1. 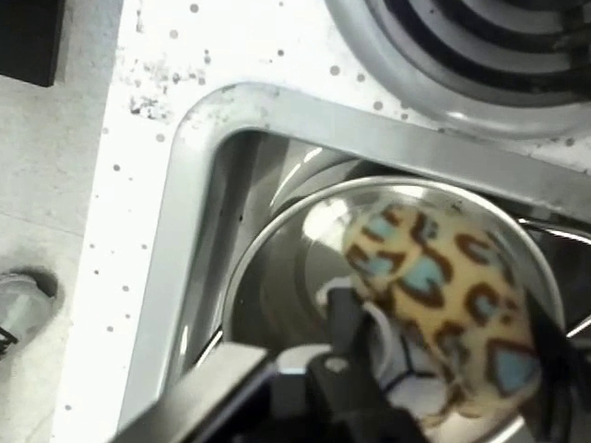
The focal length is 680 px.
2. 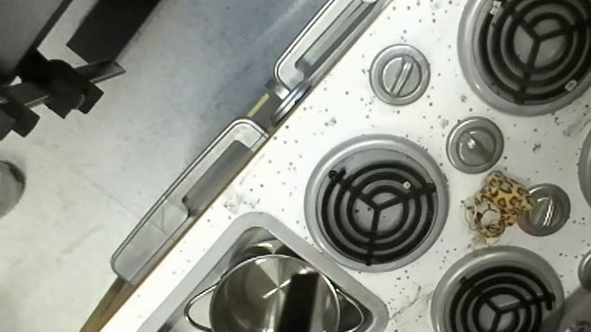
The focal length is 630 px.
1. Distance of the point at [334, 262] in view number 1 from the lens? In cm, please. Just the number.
23.8
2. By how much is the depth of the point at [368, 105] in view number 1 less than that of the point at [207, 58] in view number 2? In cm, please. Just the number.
90.8
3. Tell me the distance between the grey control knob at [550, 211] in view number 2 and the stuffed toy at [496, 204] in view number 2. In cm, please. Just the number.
5.3
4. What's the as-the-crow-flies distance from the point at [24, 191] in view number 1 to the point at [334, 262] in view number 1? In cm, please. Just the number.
70.4
